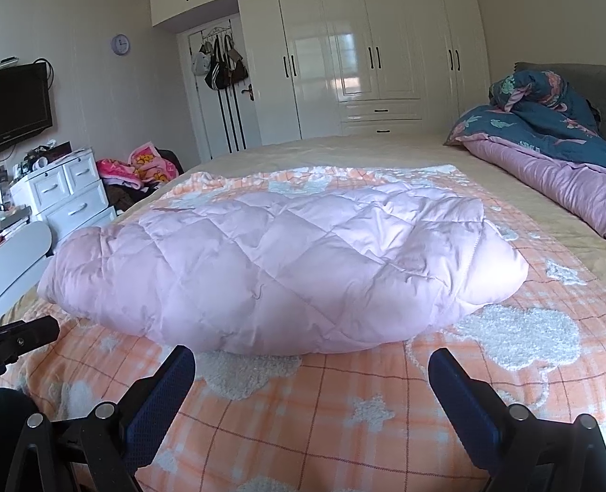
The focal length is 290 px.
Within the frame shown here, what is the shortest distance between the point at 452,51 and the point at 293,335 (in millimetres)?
3023

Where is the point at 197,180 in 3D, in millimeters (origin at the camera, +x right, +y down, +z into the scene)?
(-349, -223, 900)

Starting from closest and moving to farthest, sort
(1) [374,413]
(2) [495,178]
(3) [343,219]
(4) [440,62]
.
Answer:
(1) [374,413] < (3) [343,219] < (2) [495,178] < (4) [440,62]

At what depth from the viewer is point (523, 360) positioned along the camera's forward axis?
185 mm

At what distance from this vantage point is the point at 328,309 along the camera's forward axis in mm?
218

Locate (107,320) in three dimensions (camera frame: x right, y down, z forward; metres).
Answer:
(-0.221, 0.078, 0.263)

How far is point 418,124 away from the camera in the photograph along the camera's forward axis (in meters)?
2.461

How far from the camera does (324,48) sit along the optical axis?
7.337 feet

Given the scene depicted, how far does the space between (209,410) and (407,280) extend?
0.660ft

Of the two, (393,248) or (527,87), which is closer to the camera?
(393,248)

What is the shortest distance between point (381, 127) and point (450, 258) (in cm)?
268.6

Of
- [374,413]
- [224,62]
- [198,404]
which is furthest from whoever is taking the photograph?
[224,62]

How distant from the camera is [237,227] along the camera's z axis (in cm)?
30.7

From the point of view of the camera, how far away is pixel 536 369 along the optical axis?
0.559 ft

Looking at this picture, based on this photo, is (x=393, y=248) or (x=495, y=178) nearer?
(x=393, y=248)

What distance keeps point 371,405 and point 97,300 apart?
0.299 meters

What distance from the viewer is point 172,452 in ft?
0.580

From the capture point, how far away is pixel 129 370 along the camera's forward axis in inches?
10.33

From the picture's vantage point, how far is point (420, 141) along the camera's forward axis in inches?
55.14

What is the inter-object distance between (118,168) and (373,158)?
5.505ft

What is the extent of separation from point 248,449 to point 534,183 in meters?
0.863

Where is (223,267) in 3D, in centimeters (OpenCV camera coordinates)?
(-7.2, 1.8, 25.5)

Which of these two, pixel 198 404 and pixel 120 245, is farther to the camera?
pixel 120 245
